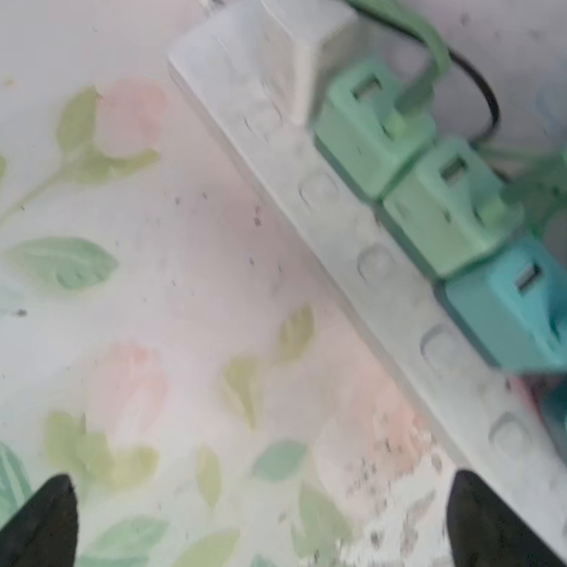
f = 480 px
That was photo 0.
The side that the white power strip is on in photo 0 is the right.
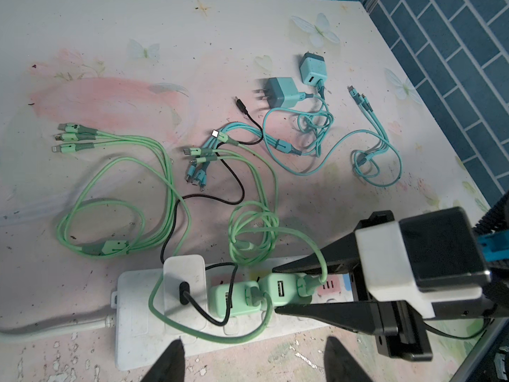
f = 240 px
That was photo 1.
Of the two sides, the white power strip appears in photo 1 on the left.
